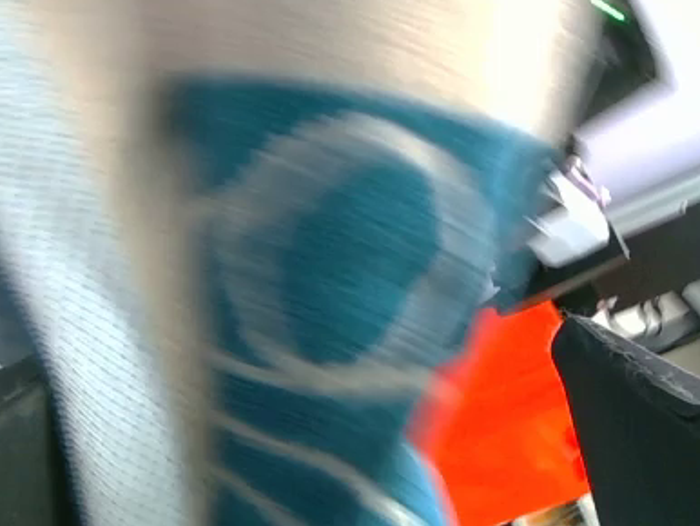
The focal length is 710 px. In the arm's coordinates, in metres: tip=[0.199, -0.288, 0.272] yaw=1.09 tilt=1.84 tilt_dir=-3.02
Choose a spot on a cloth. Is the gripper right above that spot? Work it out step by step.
Cloth: at (243, 62)
Spot straight below the gripper: left of the image
Error right in the image ~ -0.057 m, after correcting for the viewing angle (in raw pixels, the point is right of the landing spot)
Error up in the image ~ -0.031 m
Image right, in the arm's axes = (cos(yaw), sin(yaw)) = (cos(1.09), sin(1.09)) = (0.462, 0.887)
Image up, in the arm's axes = (-sin(yaw), cos(yaw)) = (-0.887, 0.462)
Move = error right * image right + error up * image up = -0.057 * (0.462, 0.887) + (-0.031) * (-0.887, 0.462) = (0.001, -0.065) m
Target = tip + move = (0.199, -0.288) + (0.001, -0.065) = (0.200, -0.353) m
Distance to move = sqrt(0.001**2 + (-0.065)**2) = 0.065 m
Lined up (within 0.02 m)? 0.065 >= 0.02, so no
